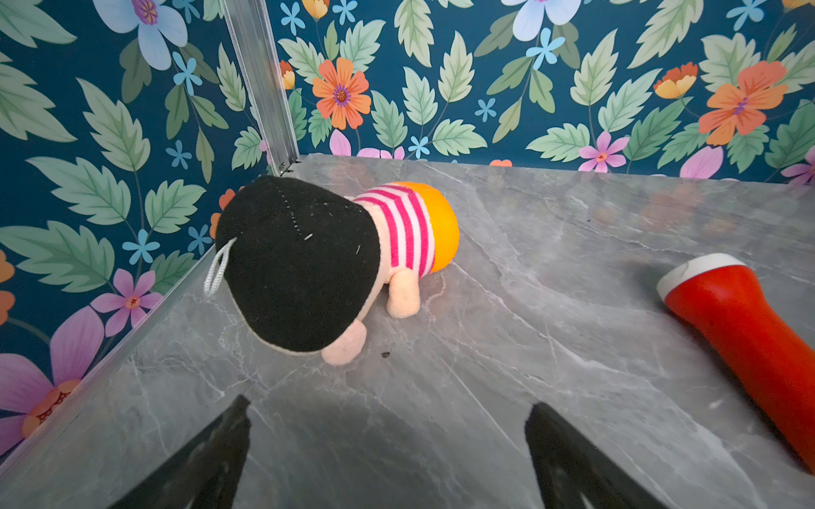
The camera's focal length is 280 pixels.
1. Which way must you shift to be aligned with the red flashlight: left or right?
Right.
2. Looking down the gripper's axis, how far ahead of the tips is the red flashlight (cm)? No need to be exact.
About 10 centimetres.
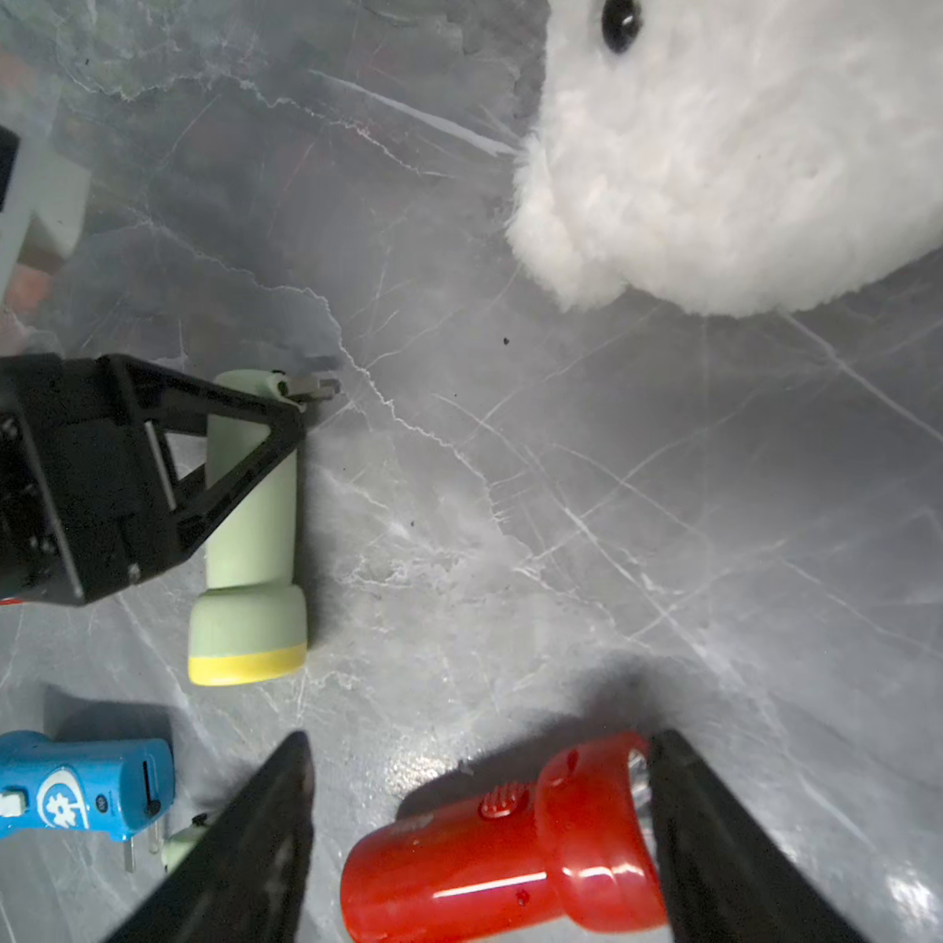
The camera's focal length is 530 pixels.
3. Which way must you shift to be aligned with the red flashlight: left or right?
Right.
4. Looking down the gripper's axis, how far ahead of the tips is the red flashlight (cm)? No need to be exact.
About 3 centimetres.
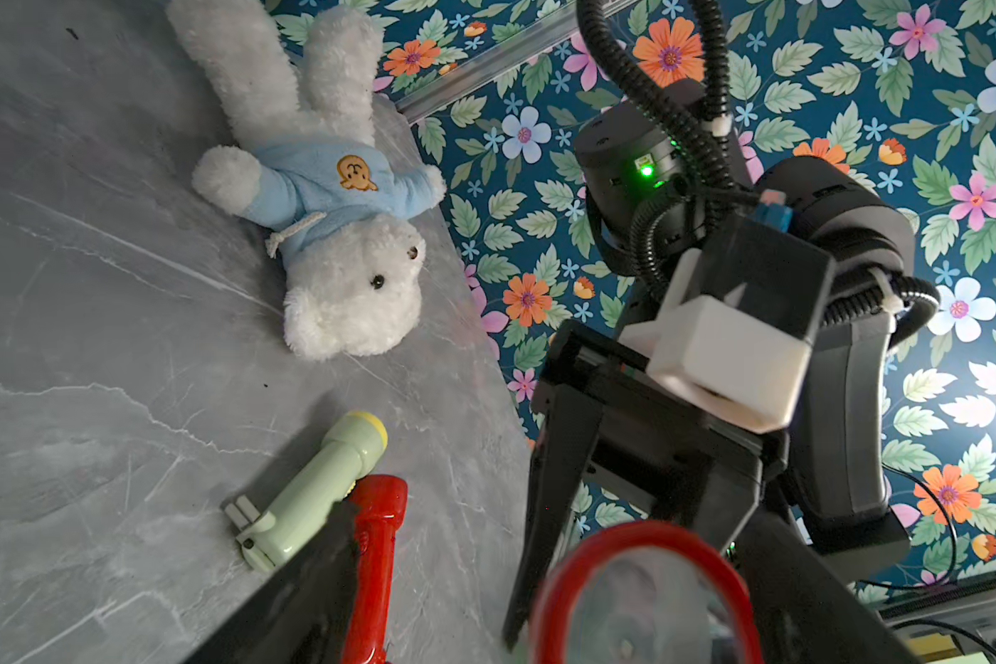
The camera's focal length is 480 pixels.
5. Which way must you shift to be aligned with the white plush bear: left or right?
Left.
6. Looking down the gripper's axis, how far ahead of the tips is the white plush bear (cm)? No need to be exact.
About 31 centimetres.
